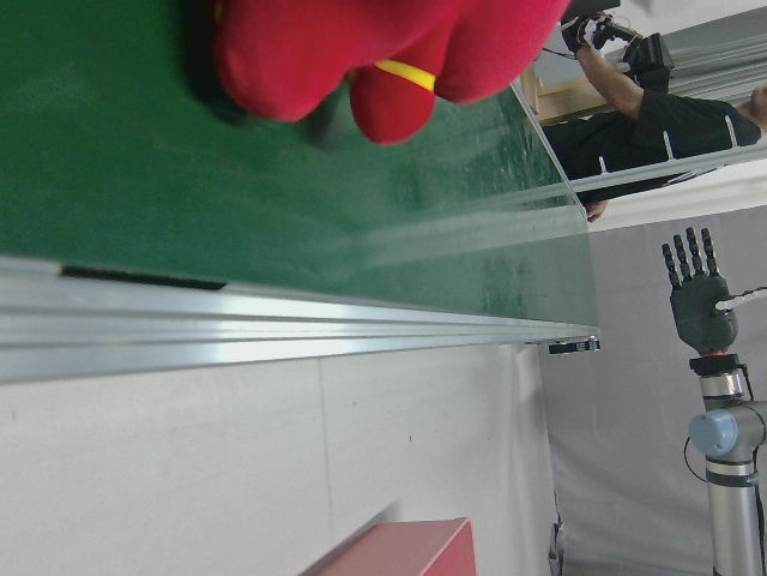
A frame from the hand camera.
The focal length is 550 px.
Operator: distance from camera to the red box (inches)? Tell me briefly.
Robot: About 20.5 inches.
